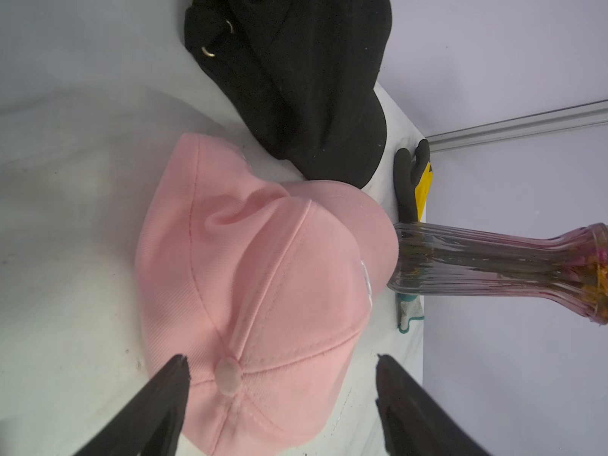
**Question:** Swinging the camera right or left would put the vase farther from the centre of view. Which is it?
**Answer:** Left.

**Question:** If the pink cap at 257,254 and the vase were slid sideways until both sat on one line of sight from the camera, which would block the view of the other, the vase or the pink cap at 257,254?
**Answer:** The pink cap.

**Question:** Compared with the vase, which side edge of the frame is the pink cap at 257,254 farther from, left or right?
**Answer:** Right.

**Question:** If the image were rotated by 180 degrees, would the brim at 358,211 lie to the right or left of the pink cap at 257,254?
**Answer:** Left.

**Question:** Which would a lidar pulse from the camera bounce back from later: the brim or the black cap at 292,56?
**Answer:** The brim.

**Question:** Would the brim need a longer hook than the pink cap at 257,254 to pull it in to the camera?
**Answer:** Yes.

